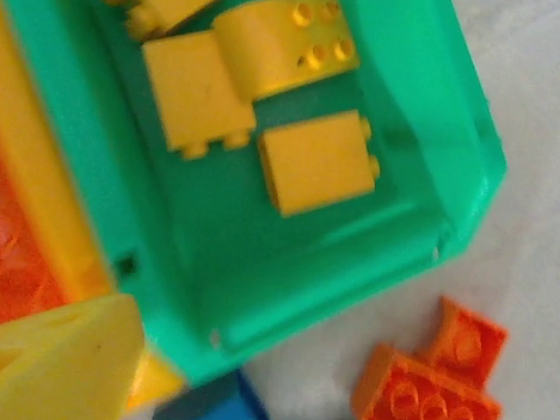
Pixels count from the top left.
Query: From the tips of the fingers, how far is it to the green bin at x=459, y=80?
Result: around 8.6 cm
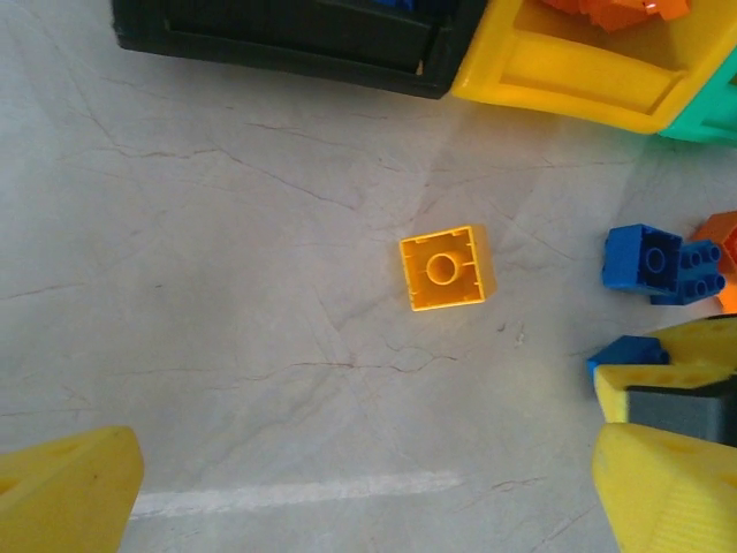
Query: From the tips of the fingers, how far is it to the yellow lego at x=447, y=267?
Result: around 11.3 cm
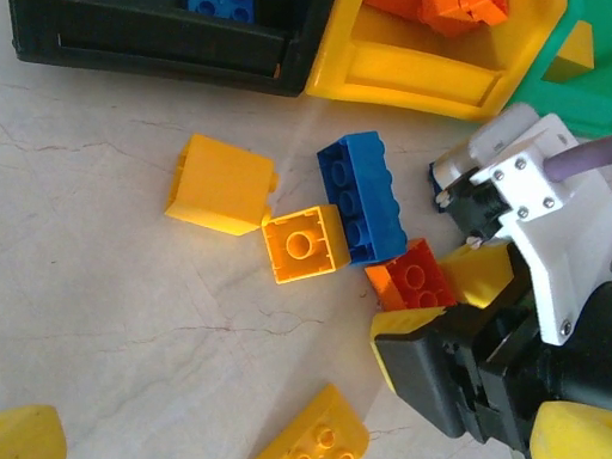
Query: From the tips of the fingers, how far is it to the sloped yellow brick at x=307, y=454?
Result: around 13.7 cm
